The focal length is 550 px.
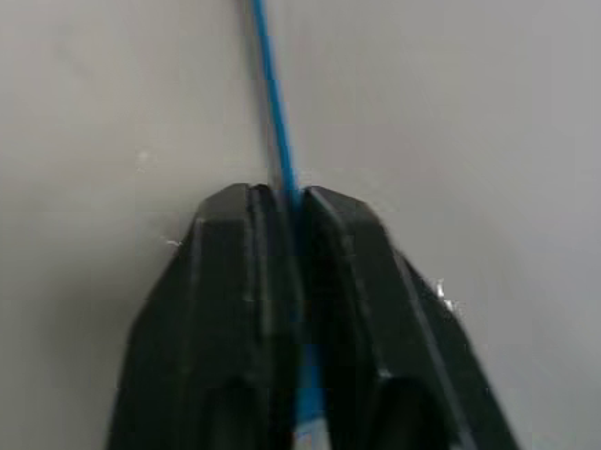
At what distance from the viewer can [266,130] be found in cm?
10.1

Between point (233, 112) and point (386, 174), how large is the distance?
0.103 feet

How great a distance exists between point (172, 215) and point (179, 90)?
24 millimetres

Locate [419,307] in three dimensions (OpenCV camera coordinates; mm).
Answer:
(14, 10, 68)

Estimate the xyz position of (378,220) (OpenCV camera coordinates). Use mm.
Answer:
(11, -1, 78)

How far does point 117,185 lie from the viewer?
9.5 cm

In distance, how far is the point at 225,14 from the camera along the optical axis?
10.1 cm

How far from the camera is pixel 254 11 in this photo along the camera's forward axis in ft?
0.335

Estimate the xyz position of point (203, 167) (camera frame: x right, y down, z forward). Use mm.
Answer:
(-18, -11, 98)

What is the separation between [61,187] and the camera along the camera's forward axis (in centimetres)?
9.2

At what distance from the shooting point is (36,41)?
9.6cm

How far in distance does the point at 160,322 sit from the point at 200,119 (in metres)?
0.048

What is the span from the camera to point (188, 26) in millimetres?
100

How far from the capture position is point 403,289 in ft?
0.223

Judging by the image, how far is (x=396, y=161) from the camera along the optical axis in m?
0.104
